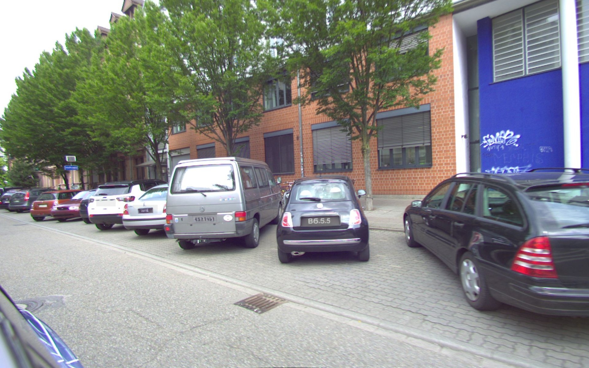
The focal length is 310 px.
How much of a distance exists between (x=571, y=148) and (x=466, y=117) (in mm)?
4236

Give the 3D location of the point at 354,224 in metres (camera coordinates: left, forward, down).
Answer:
(-1.06, 4.99, 0.65)

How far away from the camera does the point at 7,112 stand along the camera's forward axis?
2630cm

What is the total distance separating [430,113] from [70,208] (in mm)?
15983

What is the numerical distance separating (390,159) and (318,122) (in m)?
4.26

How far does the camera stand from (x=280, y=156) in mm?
20455

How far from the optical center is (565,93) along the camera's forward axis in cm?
1036

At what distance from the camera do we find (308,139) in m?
16.3

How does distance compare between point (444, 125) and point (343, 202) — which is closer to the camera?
point (343, 202)

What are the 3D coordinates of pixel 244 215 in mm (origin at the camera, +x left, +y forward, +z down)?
(880, 6003, 626)

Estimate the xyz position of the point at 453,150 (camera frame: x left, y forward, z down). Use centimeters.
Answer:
(-635, 1186, -122)

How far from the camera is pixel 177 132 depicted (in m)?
25.3

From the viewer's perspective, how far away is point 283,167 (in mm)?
16705

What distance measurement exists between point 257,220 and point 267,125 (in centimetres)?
1295

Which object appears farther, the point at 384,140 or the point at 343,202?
the point at 384,140

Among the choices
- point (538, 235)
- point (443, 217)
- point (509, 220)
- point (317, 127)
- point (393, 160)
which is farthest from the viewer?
point (317, 127)

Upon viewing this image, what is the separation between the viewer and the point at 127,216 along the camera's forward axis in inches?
322

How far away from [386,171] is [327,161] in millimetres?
3185

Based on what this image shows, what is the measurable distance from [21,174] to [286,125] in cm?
5761

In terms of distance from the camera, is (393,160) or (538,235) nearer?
(538,235)

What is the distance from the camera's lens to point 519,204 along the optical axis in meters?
2.72

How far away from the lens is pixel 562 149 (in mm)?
10448

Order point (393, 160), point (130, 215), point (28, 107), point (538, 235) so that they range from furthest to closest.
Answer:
point (28, 107) → point (393, 160) → point (130, 215) → point (538, 235)
